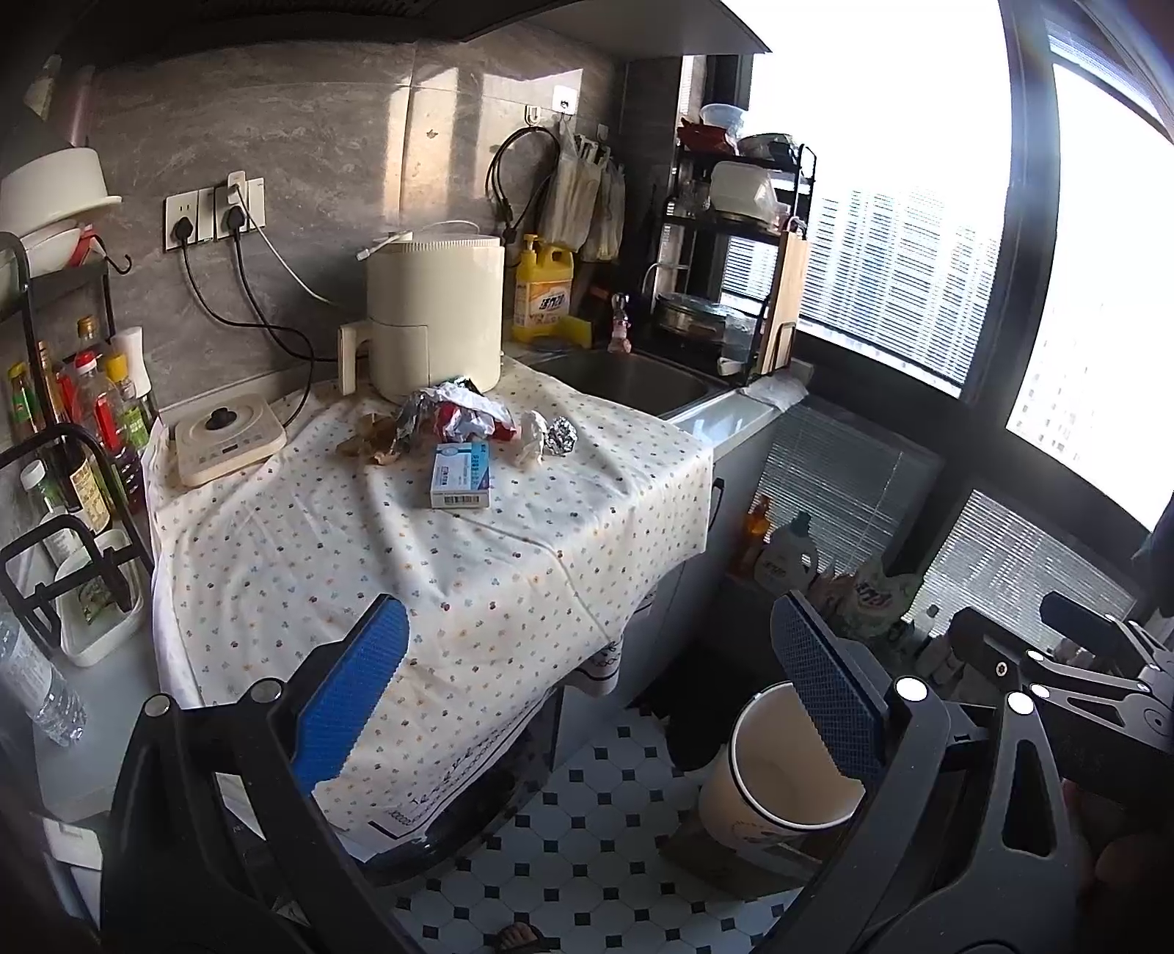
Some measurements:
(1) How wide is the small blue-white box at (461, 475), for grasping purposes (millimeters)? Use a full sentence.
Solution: To fit around the small blue-white box at (461, 475), the fingers should spread 65 millimeters.
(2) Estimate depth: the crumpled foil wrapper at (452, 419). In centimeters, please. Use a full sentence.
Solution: The camera sees the crumpled foil wrapper at (452, 419) at a depth of 51.2 centimeters.
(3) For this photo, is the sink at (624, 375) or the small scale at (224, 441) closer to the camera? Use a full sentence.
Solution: Of the sink at (624, 375) and the small scale at (224, 441), nearest the camera position is the small scale.
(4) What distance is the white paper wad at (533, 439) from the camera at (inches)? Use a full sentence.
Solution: Relative to the camera, the white paper wad at (533, 439) sits at a depth of 22.1 inches.
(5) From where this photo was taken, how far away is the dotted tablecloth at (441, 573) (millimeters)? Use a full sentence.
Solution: From the viewpoint of this photo, the dotted tablecloth at (441, 573) is 389 millimeters away.
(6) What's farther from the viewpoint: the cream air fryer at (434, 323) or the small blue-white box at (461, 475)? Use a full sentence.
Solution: Of the two, the cream air fryer at (434, 323) and the small blue-white box at (461, 475), the farther is the cream air fryer.
